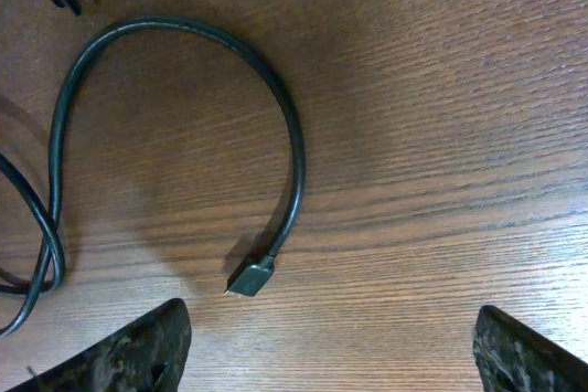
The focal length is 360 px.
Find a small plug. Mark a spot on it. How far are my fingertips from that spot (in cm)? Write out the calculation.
Where the fingertips would meet: pixel (333, 326), depth ≈ 9.5 cm
Small plug: pixel (250, 277), depth ≈ 17.8 cm
Ahead = object depth − fingertip depth = 17.8 − 9.5 = 8.3 cm
Right of the fingertips ≈ -4.1 cm
Down from the fingertips ≈ 0.6 cm
Straight-line distance = √(ahead² + right² + down²) = √(8.3² + (-4.1)² + 0.6²) = 9.3 cm
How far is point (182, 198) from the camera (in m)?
0.18
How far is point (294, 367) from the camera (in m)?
0.20
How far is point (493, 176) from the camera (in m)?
0.14
